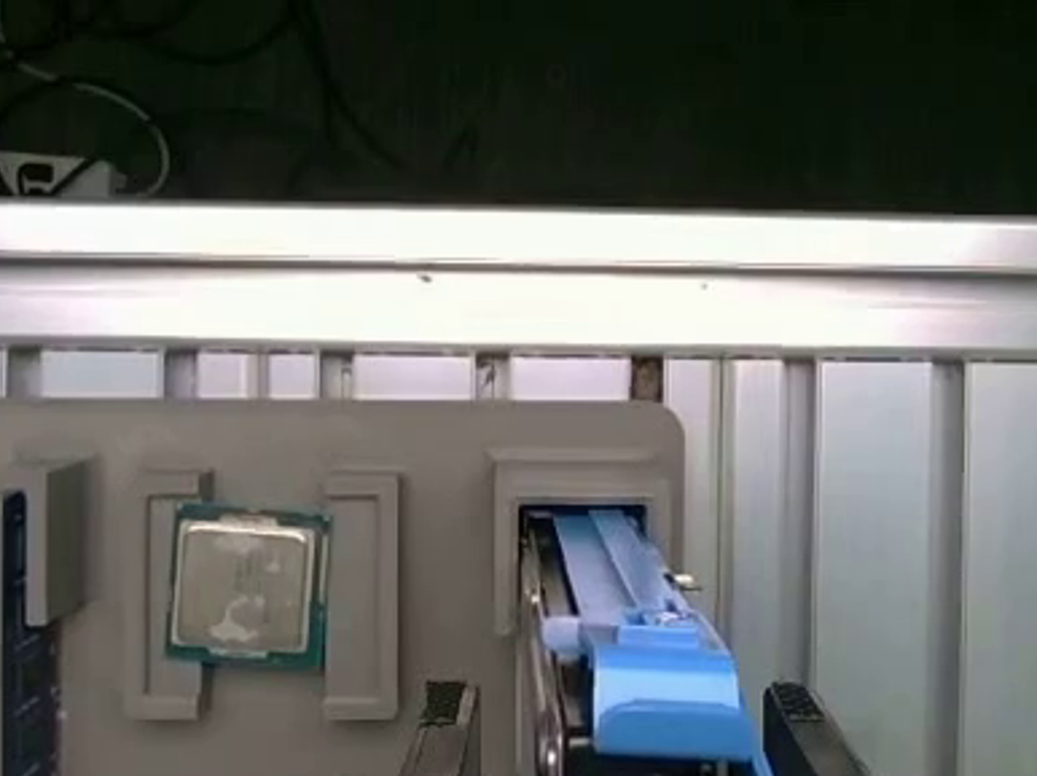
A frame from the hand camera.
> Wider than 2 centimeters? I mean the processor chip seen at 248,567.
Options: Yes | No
Yes
